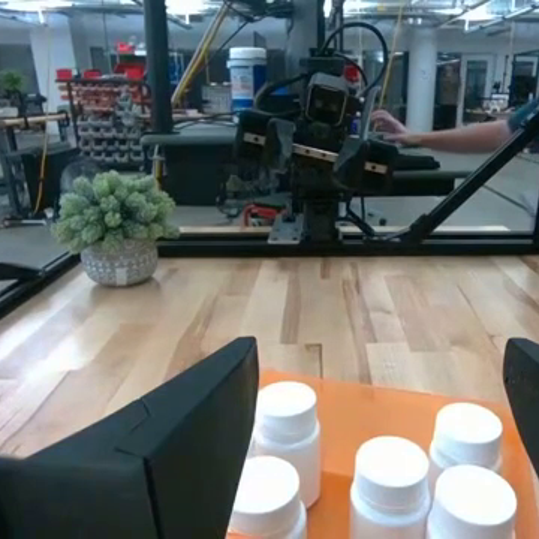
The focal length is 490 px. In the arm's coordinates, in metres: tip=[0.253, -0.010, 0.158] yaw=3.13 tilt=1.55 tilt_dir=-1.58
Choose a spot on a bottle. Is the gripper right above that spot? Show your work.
Bottle: at (390, 499)
Spot straight below the gripper: below the image
Offset right in the image ≈ 0.015 m
Offset up in the image ≈ 0.078 m
Image right, in the arm's axes = (cos(yaw), sin(yaw)) = (cos(3.13), sin(3.13)) = (-1.000, 0.012)
Image up, in the arm's axes = (-sin(yaw), cos(yaw)) = (-0.012, -1.000)
Move = offset right × image right + offset up × image up = 0.015 × (-1.000, 0.012) + 0.078 × (-0.012, -1.000) = (-0.016, -0.078) m
Goal = tip + move = (0.253, -0.010) + (-0.016, -0.078) = (0.237, -0.088) m
Length of the move = √((-0.016)² + (-0.078)²) = 0.080 m
Lined up (within 0.02 m)? 0.080 ≥ 0.02, so no
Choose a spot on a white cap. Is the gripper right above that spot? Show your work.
White cap: at (476, 503)
Spot straight below the gripper: below the image
Offset right in the image ≈ 0.052 m
Offset up in the image ≈ 0.068 m
Image right, in the arm's axes = (cos(yaw), sin(yaw)) = (cos(3.13), sin(3.13)) = (-1.000, 0.012)
Image up, in the arm's axes = (-sin(yaw), cos(yaw)) = (-0.012, -1.000)
Move = offset right × image right + offset up × image up = 0.052 × (-1.000, 0.012) + 0.068 × (-0.012, -1.000) = (-0.053, -0.067) m
Goal = tip + move = (0.253, -0.010) + (-0.053, -0.067) = (0.200, -0.077) m
Length of the move = √((-0.053)² + (-0.067)²) = 0.085 m
Lined up (within 0.02 m)? 0.085 ≥ 0.02, so no
